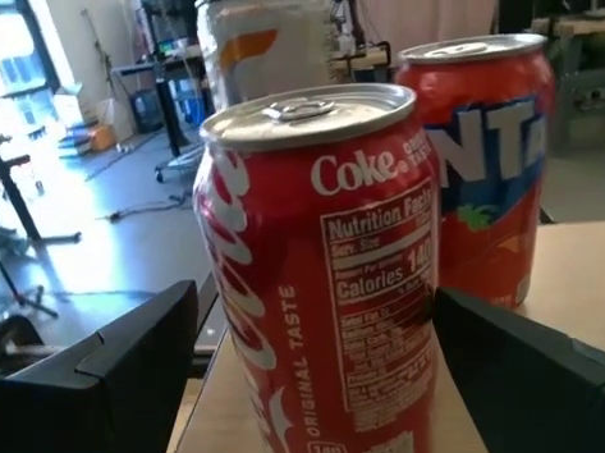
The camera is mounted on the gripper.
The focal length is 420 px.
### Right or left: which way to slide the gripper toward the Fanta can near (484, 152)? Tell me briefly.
Right, judging by the image.

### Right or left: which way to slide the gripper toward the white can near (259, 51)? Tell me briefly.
Left, judging by the image.

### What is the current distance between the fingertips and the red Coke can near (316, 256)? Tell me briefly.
Close to 2.7 cm.

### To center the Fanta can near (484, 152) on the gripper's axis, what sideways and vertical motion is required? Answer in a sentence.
To line the gripper up with the Fanta can near (484, 152) in its own frame, it should move 6.4 cm right and 2.9 cm up.

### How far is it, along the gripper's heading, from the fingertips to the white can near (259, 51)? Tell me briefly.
Roughly 8.0 cm.

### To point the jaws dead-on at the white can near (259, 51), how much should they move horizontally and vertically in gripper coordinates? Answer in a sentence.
The gripper should go 2.1 cm left and 6.5 cm up.

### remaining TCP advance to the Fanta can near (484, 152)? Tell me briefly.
6.1 cm along the approach axis.

